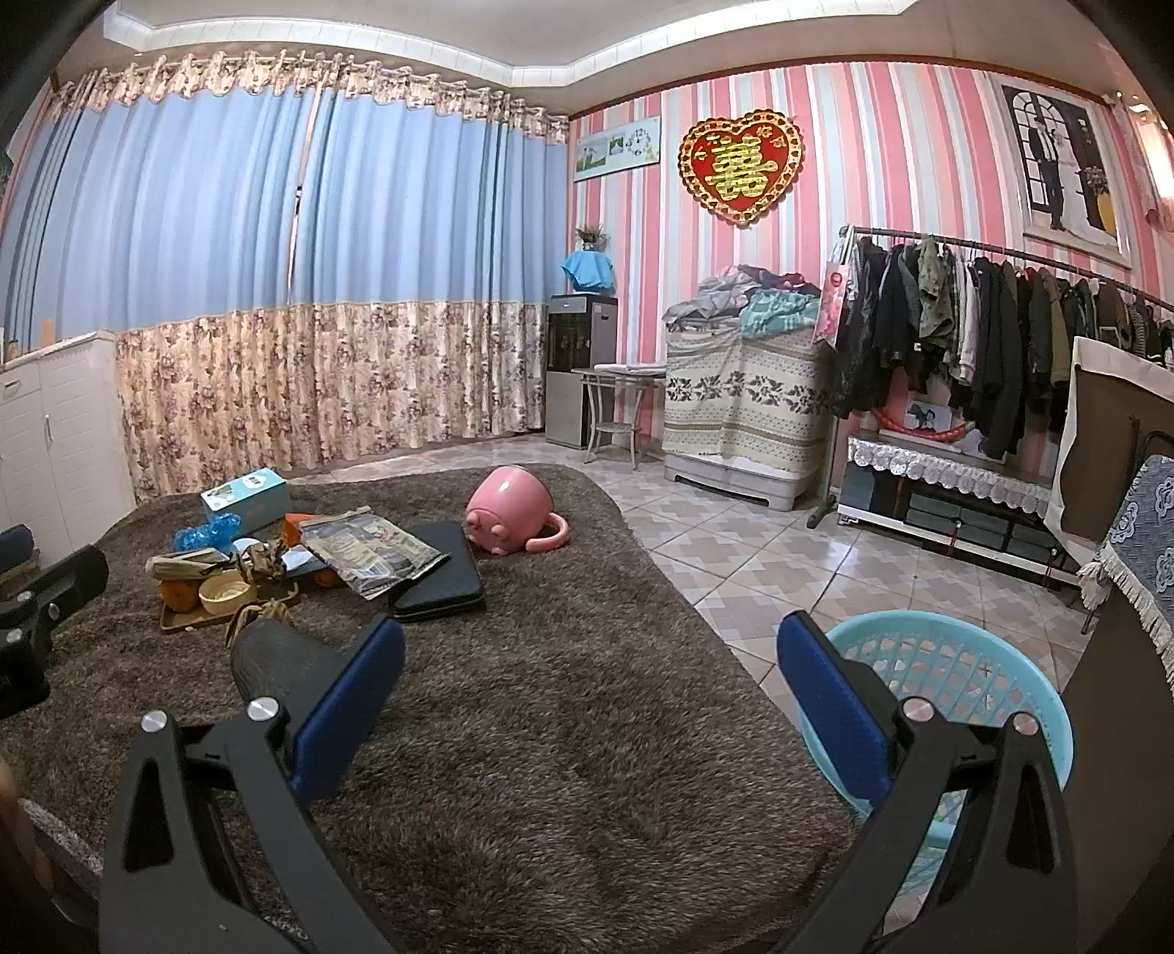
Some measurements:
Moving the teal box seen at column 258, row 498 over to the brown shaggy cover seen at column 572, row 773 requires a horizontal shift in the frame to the right.
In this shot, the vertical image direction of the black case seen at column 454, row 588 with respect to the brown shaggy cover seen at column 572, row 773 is up.
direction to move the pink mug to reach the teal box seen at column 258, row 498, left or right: left
